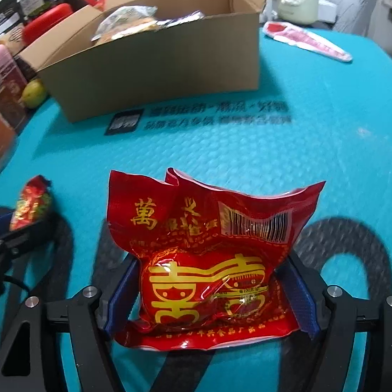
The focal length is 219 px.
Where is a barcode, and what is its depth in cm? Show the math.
Pixel: (255, 225)
Edges: (220, 220), (288, 227)
Apparent span = sqrt((288 - 220)**2 + (227 - 220)**2) = 68 px
Actual span ~ 2.6 cm
Depth = focal length * actual span / apparent span = 219 * 2.6 / 68 = 8.4 cm
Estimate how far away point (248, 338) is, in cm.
8.6
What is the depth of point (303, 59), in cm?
23.3
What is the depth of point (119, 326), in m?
0.067
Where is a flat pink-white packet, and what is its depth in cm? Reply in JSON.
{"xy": [309, 39], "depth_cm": 24.7}
